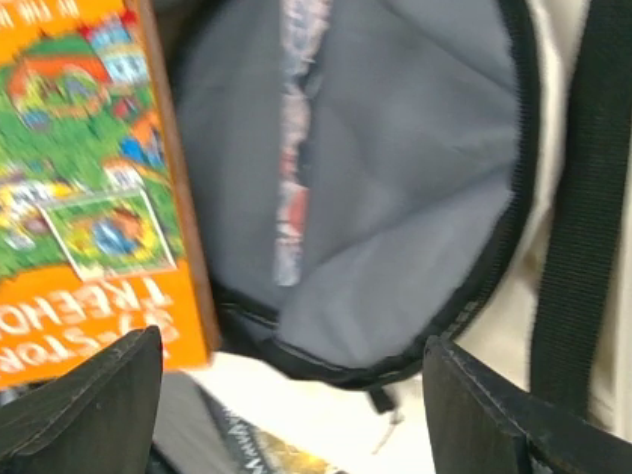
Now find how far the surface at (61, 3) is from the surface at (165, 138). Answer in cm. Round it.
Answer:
about 5 centimeters
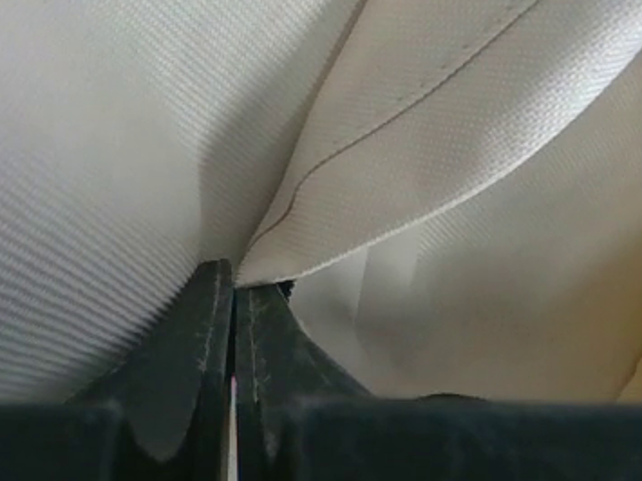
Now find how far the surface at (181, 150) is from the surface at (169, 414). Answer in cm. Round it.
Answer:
about 6 centimeters
